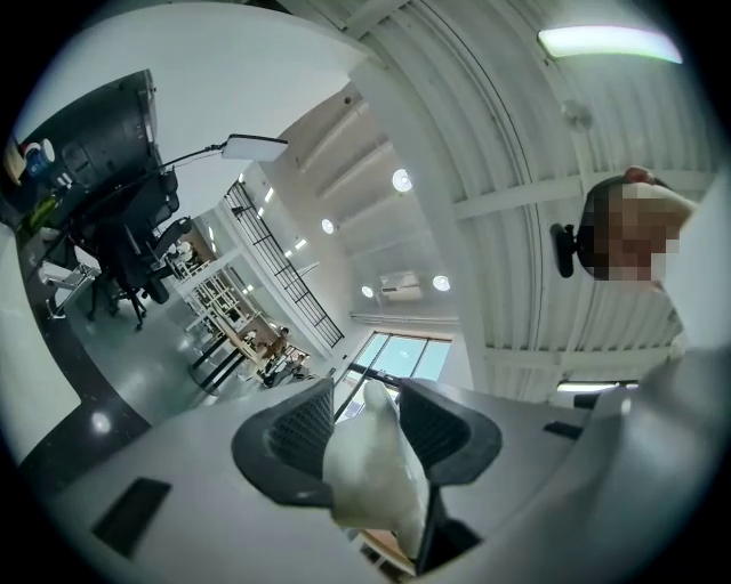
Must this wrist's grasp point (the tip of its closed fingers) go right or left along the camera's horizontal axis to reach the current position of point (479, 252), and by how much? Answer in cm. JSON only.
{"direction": "right", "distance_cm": 109.0}

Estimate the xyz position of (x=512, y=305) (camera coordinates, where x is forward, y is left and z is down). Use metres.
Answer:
(1.592, -1.602, 0.128)

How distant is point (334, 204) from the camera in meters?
6.32

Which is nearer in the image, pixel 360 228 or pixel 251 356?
pixel 251 356

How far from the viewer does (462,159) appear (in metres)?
1.11

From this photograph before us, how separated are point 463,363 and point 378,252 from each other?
473.9 cm

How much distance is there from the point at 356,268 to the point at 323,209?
114.68 inches

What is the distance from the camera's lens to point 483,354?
7.063ft

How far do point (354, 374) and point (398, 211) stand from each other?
584.0cm

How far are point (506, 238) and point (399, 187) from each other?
338.6cm

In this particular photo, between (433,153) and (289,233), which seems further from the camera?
(289,233)

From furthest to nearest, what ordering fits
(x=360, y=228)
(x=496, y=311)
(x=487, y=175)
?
1. (x=360, y=228)
2. (x=496, y=311)
3. (x=487, y=175)

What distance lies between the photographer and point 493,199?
1055mm

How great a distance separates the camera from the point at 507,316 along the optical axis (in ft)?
5.61

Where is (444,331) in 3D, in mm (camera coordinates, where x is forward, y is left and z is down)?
(5445, -2570, 1272)

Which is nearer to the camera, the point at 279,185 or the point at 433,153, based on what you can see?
the point at 433,153

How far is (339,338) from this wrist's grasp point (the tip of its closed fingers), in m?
7.73

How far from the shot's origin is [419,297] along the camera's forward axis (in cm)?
655.5

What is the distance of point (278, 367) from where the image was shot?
576.0 centimetres

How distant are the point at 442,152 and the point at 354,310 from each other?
23.736 feet

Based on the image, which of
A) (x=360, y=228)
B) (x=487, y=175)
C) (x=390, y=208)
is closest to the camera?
(x=487, y=175)

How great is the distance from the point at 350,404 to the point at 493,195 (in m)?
6.20

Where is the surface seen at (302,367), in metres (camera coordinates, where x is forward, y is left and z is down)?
(6.133, 2.566, 2.886)

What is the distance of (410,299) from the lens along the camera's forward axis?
6738 millimetres

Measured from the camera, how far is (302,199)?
605.1cm

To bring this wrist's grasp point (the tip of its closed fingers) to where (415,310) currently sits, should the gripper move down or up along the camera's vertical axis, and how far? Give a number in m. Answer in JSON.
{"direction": "down", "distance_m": 0.596}

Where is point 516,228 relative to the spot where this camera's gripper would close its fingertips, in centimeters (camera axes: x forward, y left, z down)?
(105.6, -127.6, -61.8)
